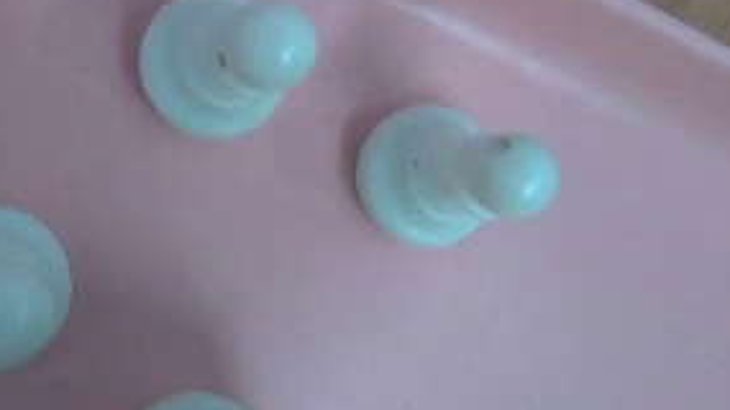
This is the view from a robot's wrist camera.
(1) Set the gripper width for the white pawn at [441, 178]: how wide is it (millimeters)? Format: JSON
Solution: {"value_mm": 14}
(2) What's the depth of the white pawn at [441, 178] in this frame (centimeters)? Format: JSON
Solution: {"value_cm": 10.3}
